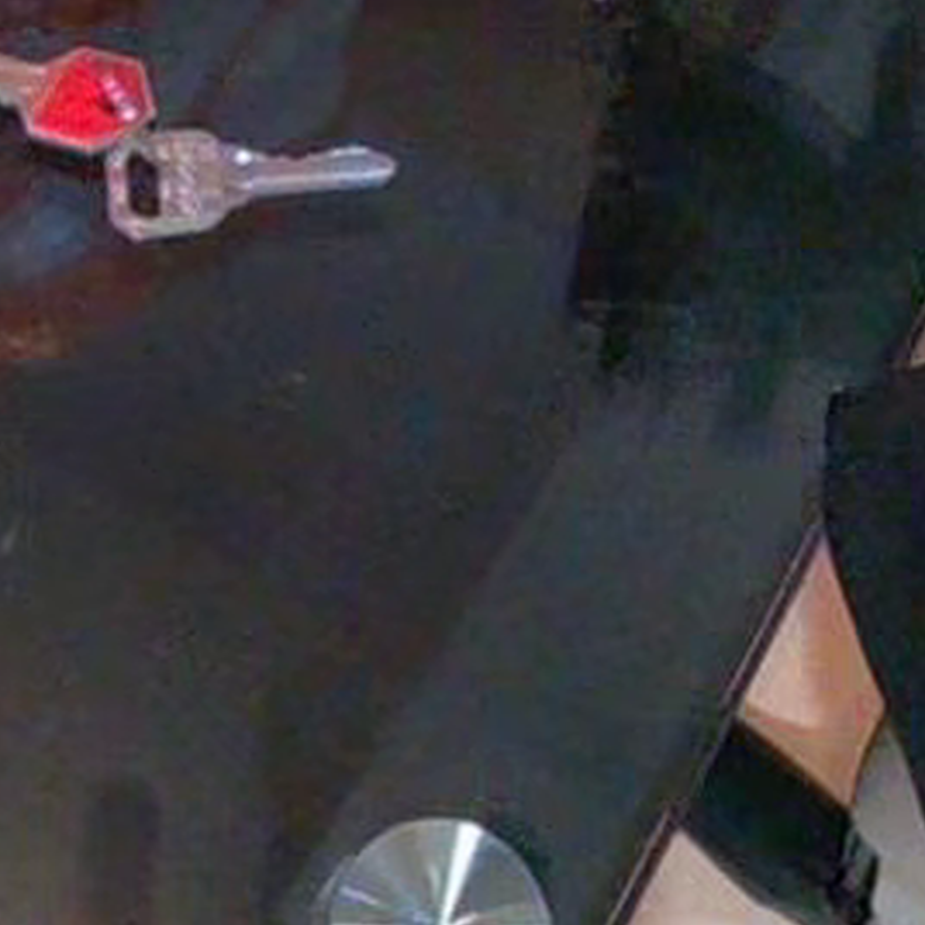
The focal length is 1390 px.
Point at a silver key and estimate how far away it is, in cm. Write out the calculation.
Pixel: (174, 181)
Opposite edges: (108, 186), (377, 186)
Size in the image = 377 - 108 = 269 px
Physical size ≈ 4.4 cm
Depth = focal length × physical size / size in the image = 1390 × 4.4 / 269 = 22.7 cm
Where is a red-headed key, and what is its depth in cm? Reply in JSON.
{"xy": [84, 98], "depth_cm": 23.5}
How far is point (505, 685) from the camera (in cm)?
19.9
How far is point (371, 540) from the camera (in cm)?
20.7
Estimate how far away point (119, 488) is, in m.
0.209
